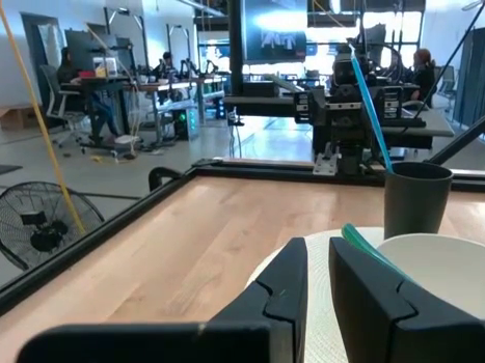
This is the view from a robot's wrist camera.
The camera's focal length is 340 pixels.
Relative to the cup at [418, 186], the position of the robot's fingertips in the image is lower.
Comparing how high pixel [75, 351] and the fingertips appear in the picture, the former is lower.
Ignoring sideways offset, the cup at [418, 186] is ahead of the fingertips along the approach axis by 10 inches.
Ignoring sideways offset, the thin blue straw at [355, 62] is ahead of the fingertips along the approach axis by 15 inches.
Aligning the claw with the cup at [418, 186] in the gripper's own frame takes 5 inches to the right and 3 inches down.
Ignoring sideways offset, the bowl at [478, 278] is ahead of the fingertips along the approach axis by 8 inches.
